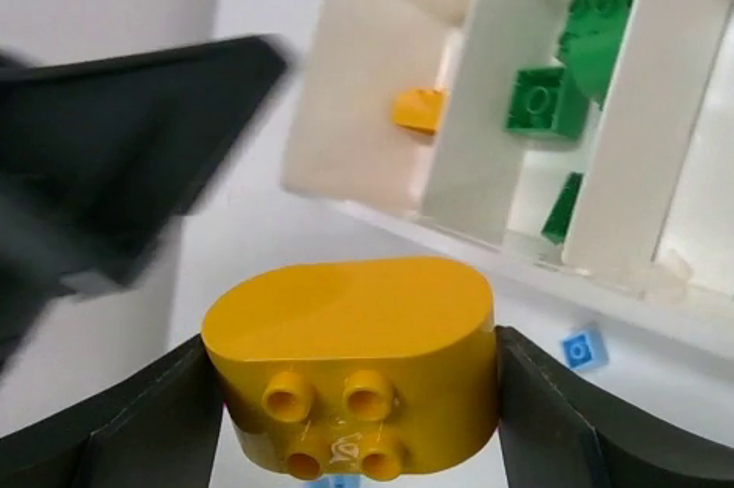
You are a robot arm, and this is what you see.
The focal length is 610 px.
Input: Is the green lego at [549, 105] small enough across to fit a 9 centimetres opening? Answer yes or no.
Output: yes
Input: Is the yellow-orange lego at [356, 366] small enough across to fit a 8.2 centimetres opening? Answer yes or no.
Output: yes
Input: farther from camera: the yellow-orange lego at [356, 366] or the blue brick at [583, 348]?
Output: the blue brick
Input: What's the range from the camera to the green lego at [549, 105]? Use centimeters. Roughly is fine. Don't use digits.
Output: twenty-nine centimetres
